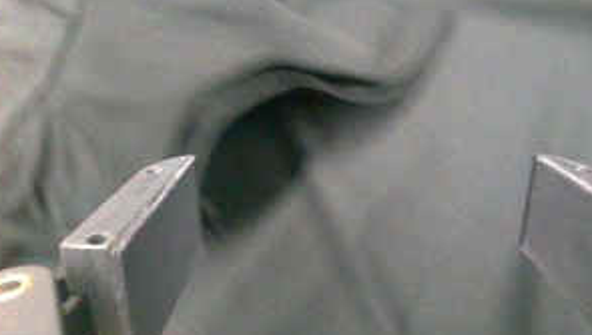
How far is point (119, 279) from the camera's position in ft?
0.224

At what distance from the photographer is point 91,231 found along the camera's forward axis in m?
0.072

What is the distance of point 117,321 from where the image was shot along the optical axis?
0.070m

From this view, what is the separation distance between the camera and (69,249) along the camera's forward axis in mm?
67

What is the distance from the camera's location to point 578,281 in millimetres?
81

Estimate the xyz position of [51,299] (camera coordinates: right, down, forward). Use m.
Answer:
(-0.034, 0.018, 0.062)

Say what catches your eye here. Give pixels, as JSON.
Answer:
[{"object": "cloth", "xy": [492, 65]}]

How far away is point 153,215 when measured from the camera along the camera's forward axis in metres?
0.079

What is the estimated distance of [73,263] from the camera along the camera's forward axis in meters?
0.068

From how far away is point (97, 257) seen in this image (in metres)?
0.067
